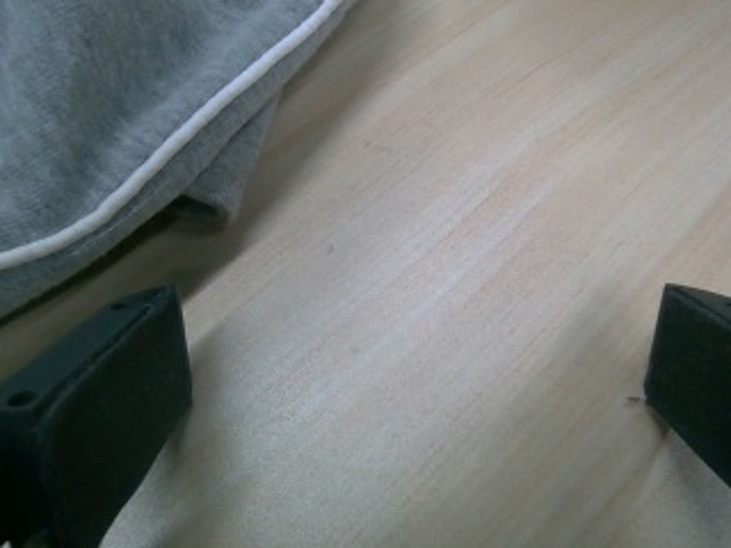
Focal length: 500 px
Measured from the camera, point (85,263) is 3.7 in away.
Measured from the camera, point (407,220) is 4.7 in away.
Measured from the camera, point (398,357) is 4.1 in away.
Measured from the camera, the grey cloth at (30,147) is 3.3 in away.
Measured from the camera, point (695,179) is 4.9 in away.
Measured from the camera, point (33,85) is 3.3 in away.
